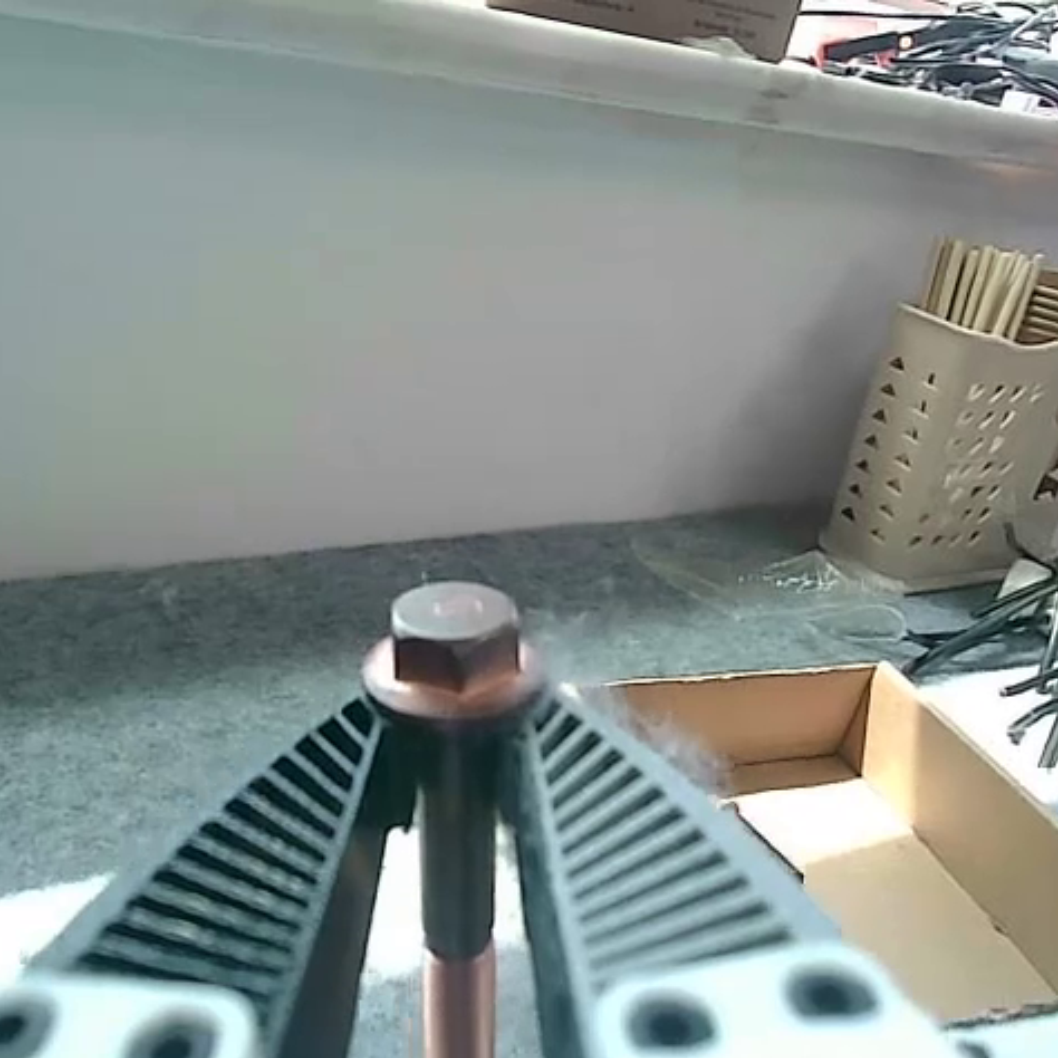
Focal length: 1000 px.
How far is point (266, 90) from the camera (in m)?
0.422
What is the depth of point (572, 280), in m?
0.533
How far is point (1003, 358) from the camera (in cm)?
53.9
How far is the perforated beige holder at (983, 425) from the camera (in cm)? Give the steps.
True span ≈ 14.9 cm
Edges: (929, 587), (1015, 345)
Span in the image = √((1015 - 929)² + (587 - 345)²) = 257 px
Distance = focal length · true span / span in the image = 1000 · 14.9 / 257 = 58.0 cm
